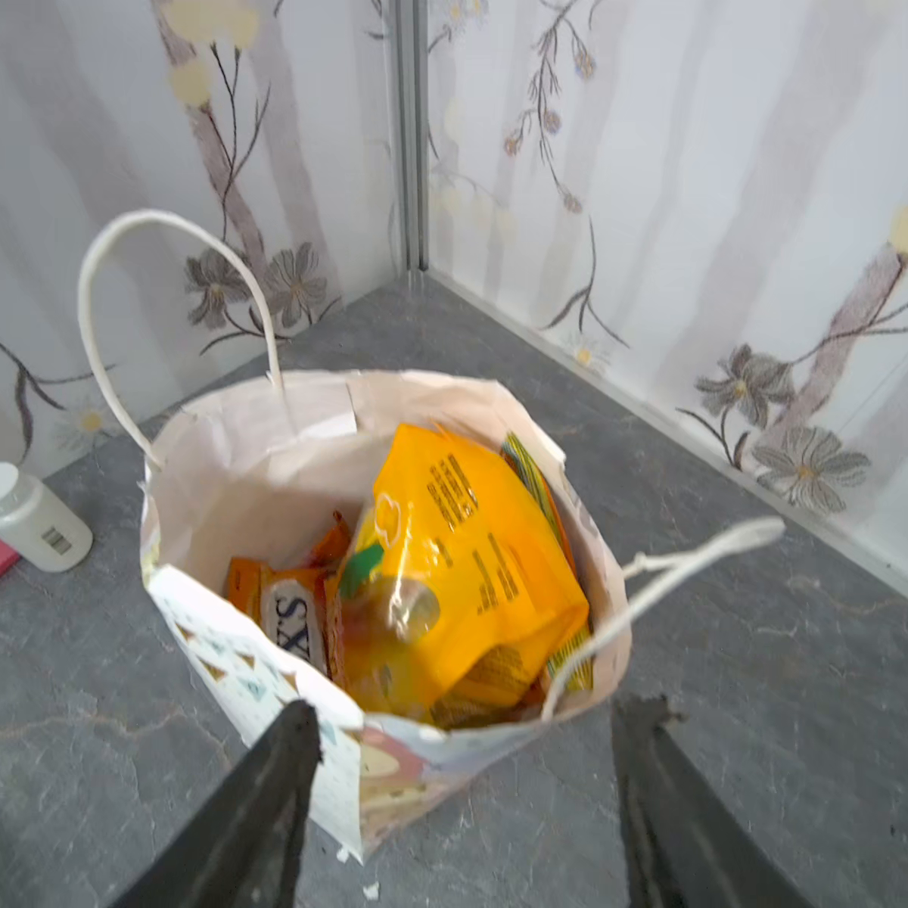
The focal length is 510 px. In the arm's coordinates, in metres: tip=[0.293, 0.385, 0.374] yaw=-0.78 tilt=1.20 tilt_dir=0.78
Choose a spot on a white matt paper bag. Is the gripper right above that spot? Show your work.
White matt paper bag: pixel (220, 637)
Where the gripper would land: (445, 875)
Error right in the image ≈ -0.093 m
Error up in the image ≈ 0.057 m
Image right, in the arm's axes = (cos(yaw), sin(yaw)) = (cos(-0.78), sin(-0.78)) = (0.711, -0.703)
Image up, in the arm's axes = (-sin(yaw), cos(yaw)) = (0.703, 0.711)
Move = error right × image right + error up × image up = -0.093 × (0.711, -0.703) + 0.057 × (0.703, 0.711) = (-0.026, 0.106) m
Goal = tip + move = (0.293, 0.385) + (-0.026, 0.106) = (0.267, 0.491) m
Distance to move = √((-0.026)² + 0.106²) = 0.109 m
Lined up (within 0.02 m)? 0.109 ≥ 0.02, so no
